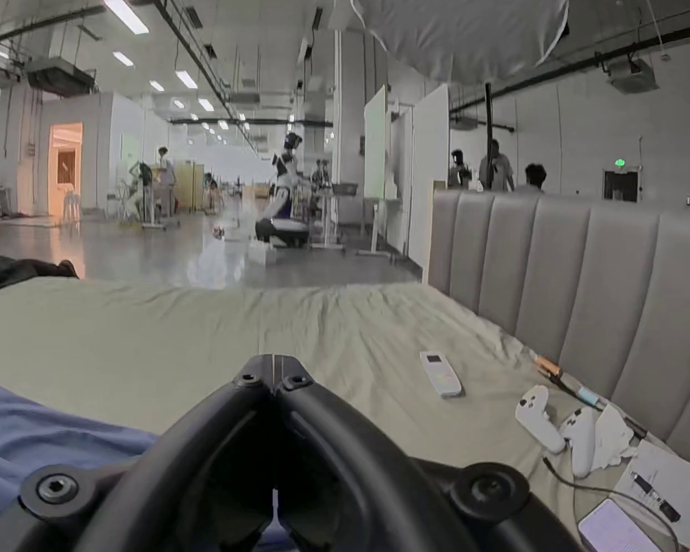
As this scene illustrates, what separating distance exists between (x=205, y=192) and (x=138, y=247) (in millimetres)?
3325

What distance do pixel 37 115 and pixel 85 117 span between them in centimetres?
144.3

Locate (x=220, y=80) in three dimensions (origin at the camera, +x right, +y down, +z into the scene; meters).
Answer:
(-2.975, -4.880, 6.380)

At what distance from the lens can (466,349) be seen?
70.0 centimetres

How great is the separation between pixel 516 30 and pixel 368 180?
11.633 ft

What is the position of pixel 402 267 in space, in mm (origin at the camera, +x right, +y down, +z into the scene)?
(654, -82, 3542)

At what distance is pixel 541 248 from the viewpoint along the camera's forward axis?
642 mm

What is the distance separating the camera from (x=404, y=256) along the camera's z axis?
3812mm

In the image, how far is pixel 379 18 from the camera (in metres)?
0.942

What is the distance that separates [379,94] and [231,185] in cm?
436.0

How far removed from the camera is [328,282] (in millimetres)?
2849

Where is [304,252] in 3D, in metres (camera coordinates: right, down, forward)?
(-0.502, -0.297, 3.931)

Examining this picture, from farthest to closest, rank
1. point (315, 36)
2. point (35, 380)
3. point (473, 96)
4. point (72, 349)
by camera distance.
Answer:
point (473, 96) > point (315, 36) > point (72, 349) > point (35, 380)

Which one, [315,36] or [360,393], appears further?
[315,36]

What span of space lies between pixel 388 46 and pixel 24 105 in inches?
323.16

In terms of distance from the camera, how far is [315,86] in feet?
21.821

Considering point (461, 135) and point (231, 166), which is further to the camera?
point (461, 135)

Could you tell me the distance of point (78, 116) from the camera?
4.690 metres

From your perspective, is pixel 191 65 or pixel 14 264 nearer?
pixel 14 264

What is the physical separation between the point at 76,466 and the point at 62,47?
8239mm

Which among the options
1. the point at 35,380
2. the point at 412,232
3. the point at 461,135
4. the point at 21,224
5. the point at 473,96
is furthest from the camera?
the point at 461,135

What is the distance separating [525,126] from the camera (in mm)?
7100

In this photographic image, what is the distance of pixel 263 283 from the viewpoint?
8.692ft
